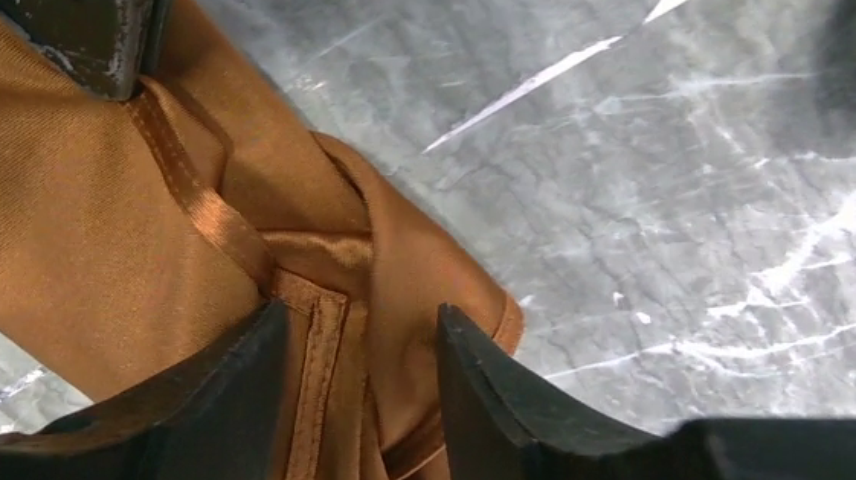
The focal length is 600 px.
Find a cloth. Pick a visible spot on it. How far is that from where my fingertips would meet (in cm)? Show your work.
Where the fingertips would meet: at (357, 319), depth ≈ 14.9 cm
Cloth: at (112, 232), depth ≈ 13.9 cm
Forward = object depth − fingertip depth = 13.9 − 14.9 = -1.0 cm
Right of the fingertips ≈ -5.7 cm
Down from the fingertips ≈ -2.1 cm
Distance = √(forward² + right² + down²) = √((-1.0)² + (-5.7)² + (-2.1)²) = 6.2 cm
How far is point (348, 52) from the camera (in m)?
0.158
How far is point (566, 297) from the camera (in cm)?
17.8
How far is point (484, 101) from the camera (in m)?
0.165
